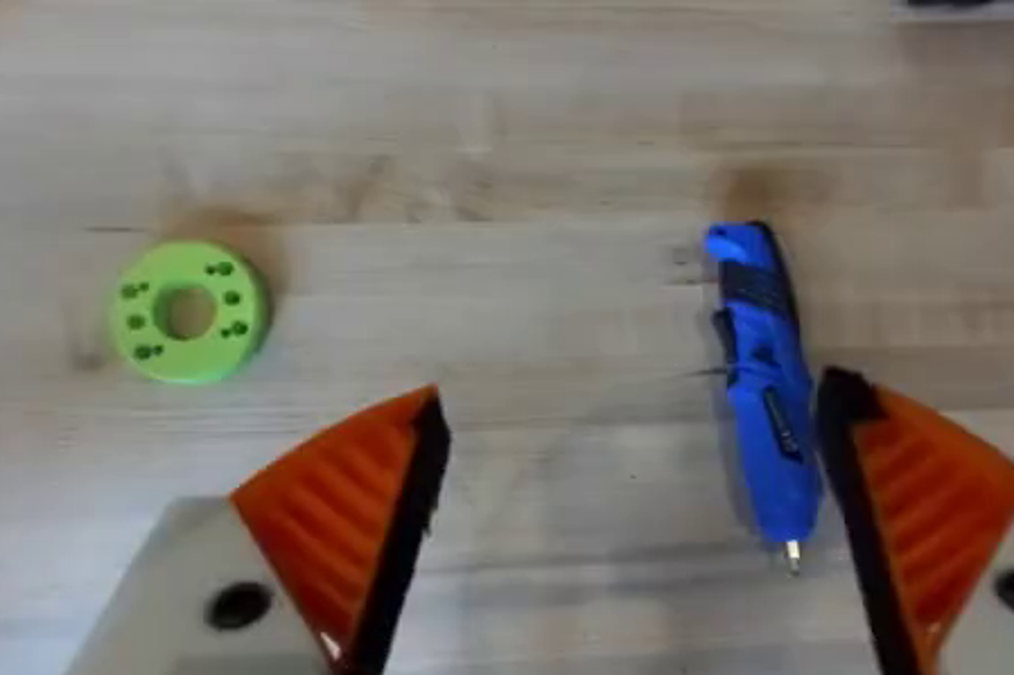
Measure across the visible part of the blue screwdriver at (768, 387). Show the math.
Actual size ≈ 21.5 cm
Edges: (736, 224), (801, 548)
Size in pixels = √((801 - 736)² + (548 - 224)²) = 330 px
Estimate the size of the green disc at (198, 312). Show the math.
Actual size ≈ 9.3 cm
Edges: (109, 312), (267, 312)
Size in pixels = 267 - 109 = 158 px
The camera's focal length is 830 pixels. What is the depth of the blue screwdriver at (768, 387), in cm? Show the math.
Distance = focal length × actual size / size in pixels = 830 × 21.5 / 330 = 54.1 cm
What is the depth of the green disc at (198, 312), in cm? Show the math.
Distance = focal length × actual size / size in pixels = 830 × 9.3 / 158 = 48.9 cm
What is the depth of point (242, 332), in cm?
52.5
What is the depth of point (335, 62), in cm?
57.4
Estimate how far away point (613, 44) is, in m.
0.598
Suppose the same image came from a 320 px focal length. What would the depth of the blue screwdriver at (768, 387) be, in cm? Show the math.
Distance = focal length × actual size / size in pixels = 320 × 21.5 / 330 = 20.8 cm
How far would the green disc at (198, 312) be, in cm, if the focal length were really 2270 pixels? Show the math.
Distance = focal length × actual size / size in pixels = 2270 × 9.3 / 158 = 133.6 cm
